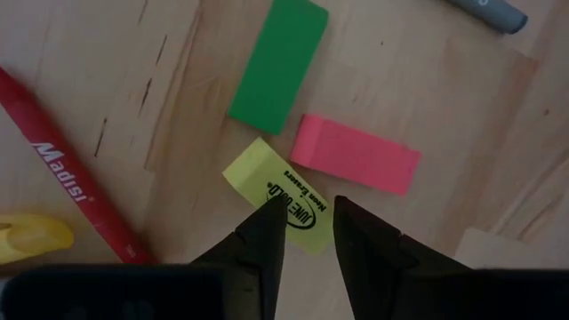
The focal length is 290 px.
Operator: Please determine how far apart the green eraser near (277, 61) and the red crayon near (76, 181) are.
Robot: 7.7 cm.
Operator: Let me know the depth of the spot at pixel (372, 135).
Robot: 11.4 cm.
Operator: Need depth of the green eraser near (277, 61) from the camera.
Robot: 9.9 cm.
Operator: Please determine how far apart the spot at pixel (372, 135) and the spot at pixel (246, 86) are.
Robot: 5.3 cm.
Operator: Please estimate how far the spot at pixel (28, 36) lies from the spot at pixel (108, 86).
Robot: 2.6 cm.
